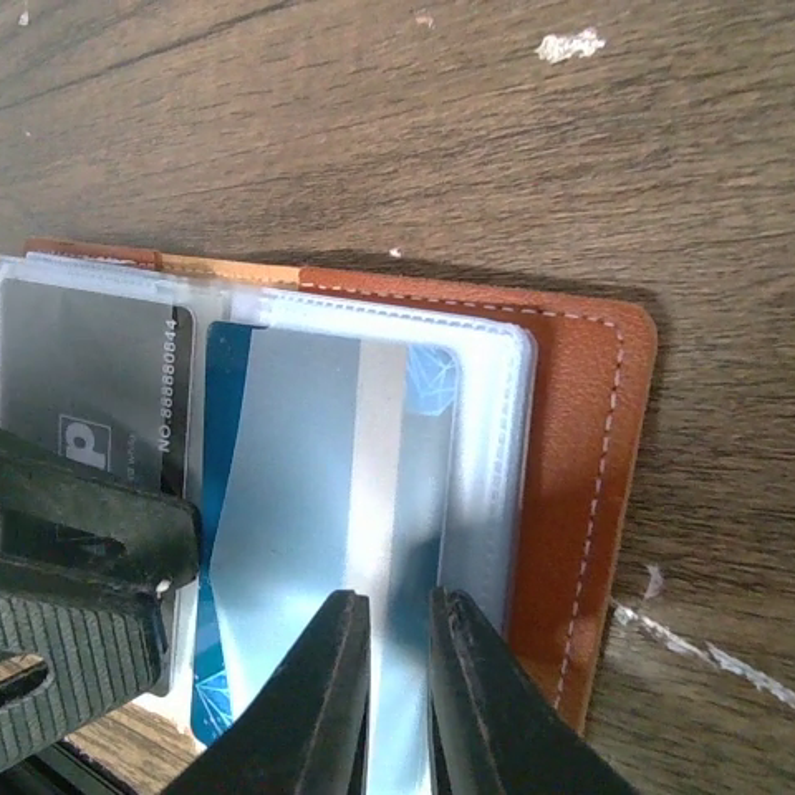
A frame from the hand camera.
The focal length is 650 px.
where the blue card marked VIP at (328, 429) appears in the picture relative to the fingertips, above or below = above
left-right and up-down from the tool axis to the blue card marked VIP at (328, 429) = 1.2 cm to the left, 2.3 cm up
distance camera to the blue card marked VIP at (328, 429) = 10.4 cm
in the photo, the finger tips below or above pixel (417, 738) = above
